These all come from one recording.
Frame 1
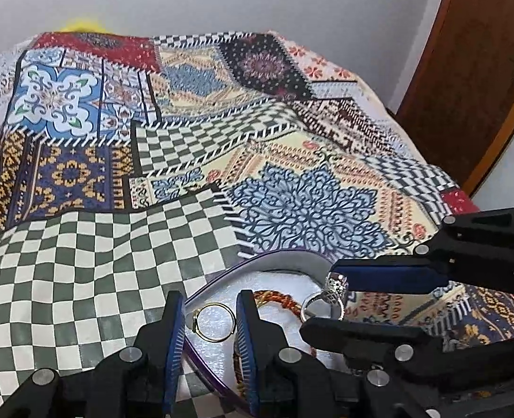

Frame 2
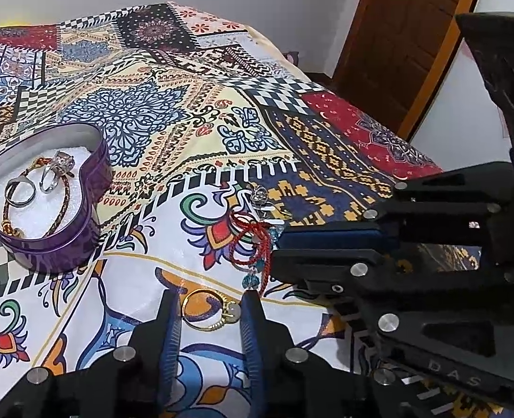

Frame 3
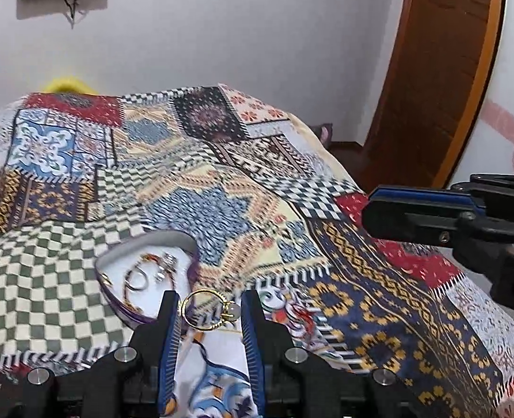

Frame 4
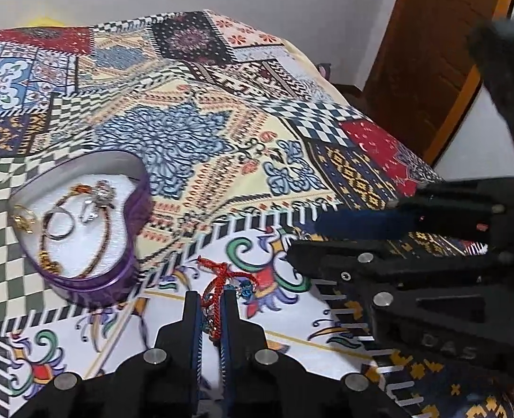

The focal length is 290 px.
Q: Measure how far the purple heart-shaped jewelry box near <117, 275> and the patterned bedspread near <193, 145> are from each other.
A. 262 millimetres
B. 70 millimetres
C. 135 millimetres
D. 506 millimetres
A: C
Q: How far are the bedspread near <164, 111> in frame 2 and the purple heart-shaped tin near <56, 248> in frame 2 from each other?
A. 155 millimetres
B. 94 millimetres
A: A
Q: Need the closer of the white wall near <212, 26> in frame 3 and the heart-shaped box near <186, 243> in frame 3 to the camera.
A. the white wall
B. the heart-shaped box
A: B
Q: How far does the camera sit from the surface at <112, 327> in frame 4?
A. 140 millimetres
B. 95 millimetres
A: A
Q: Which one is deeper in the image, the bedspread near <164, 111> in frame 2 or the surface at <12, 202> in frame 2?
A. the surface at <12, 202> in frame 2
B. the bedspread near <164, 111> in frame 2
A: B
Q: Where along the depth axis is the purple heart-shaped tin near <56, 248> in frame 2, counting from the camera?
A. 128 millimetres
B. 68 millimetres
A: A
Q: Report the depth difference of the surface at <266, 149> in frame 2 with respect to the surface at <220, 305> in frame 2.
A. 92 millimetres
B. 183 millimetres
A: A
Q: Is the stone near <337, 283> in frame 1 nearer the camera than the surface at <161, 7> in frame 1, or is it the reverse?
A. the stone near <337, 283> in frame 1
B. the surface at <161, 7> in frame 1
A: A
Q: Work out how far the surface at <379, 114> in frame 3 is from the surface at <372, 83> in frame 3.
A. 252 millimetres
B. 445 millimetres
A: A
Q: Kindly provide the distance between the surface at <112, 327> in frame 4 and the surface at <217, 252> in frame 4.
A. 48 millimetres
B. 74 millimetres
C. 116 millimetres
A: B
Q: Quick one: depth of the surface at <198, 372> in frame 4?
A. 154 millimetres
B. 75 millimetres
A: B
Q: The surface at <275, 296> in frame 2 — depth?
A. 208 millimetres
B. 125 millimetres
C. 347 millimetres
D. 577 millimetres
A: B
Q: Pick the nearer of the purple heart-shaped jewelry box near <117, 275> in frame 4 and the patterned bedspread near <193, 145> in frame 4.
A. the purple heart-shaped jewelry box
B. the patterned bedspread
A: A
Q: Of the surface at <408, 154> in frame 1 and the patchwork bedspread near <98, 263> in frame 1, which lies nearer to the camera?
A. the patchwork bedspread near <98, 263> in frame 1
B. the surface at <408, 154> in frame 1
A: A
